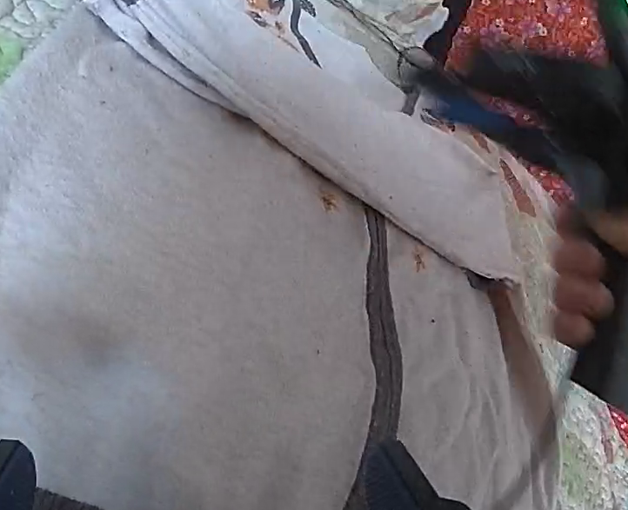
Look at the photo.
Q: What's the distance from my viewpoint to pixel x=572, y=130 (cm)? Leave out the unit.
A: 20.2
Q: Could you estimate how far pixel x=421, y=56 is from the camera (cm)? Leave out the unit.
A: 62.3
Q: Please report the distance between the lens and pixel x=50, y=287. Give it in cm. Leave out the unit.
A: 16.9
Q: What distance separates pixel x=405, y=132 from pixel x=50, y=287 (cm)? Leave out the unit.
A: 37.7
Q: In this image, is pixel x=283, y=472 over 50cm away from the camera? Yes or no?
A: no
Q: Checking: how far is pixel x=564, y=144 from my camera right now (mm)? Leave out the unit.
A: 217
